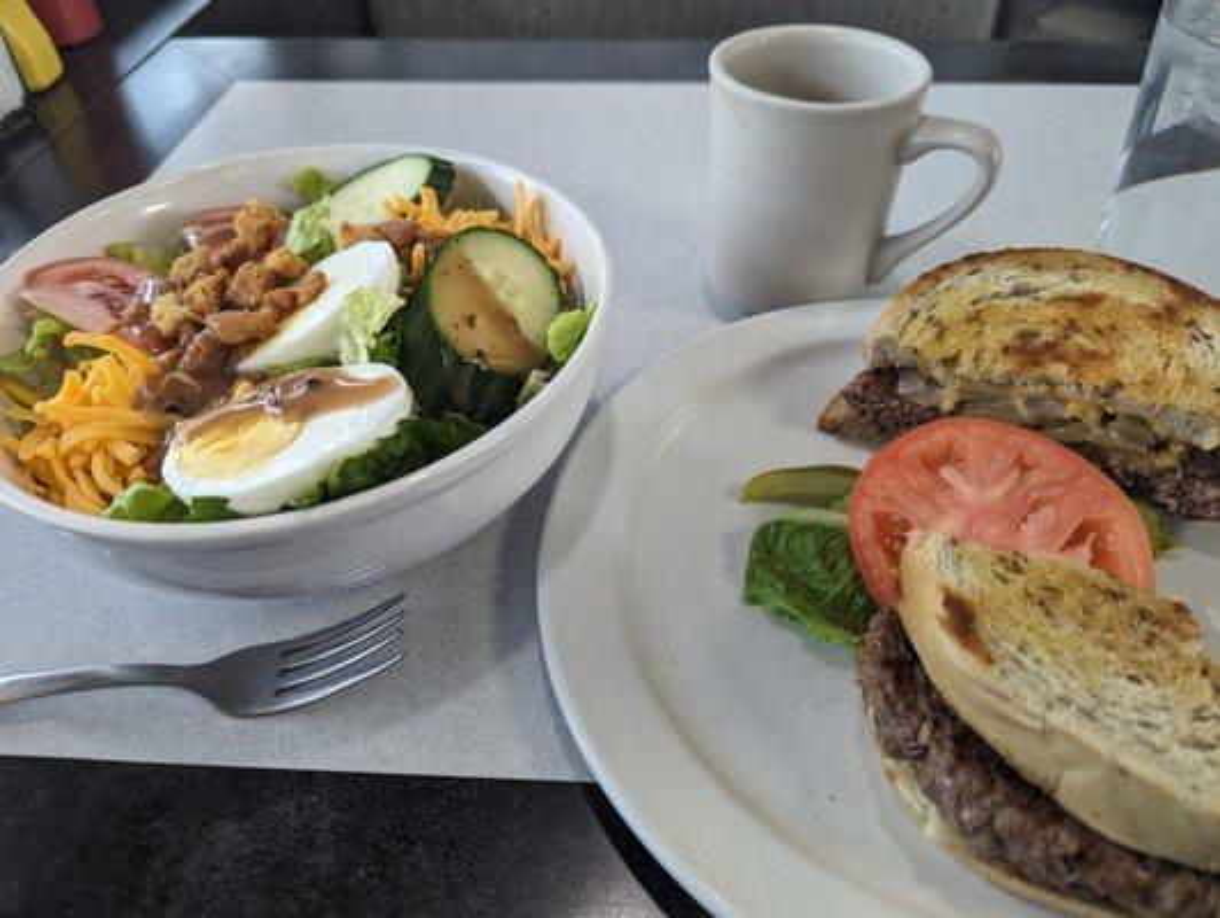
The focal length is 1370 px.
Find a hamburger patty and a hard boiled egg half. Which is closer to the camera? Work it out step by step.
Hamburger patty: pixel (902, 414), depth: about 37.7 cm
Hard boiled egg half: pixel (285, 434), depth: about 31.5 cm
Compare the depths: 31.5 < 37.7
Closer: hard boiled egg half
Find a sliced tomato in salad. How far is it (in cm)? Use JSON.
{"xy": [991, 501], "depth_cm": 33.7}
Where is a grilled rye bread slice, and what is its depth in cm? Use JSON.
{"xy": [1076, 689], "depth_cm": 29.0}
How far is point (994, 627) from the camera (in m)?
0.30
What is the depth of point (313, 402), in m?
0.32
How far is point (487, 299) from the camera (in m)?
0.36
